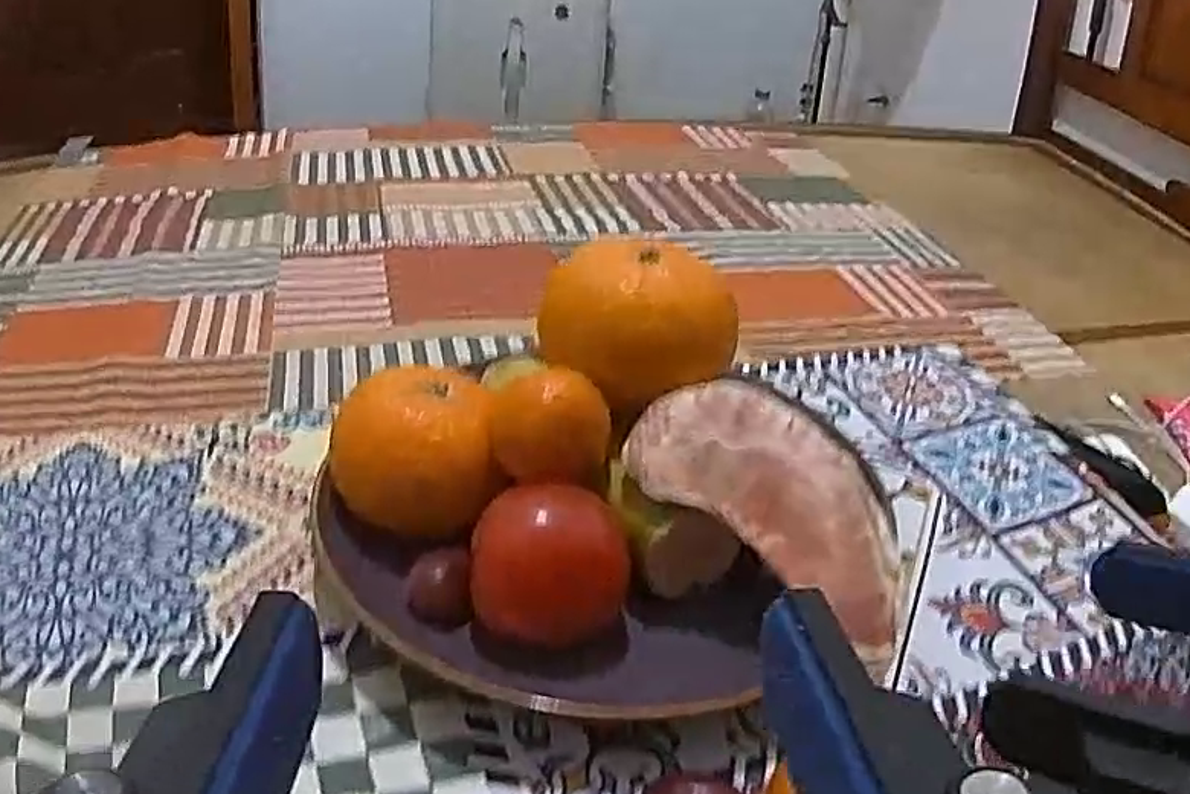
> Considering only horizontal position, should the orange at column 411, row 437 be moved right or left to be centred in the frame?
right
> Is the orange at column 411, row 437 less wide than 5 inches?
yep
> In this gripper camera view, is the red fruit at column 546, row 555 narrow enough to fit between fingers that open to 0.9 inches?
nope
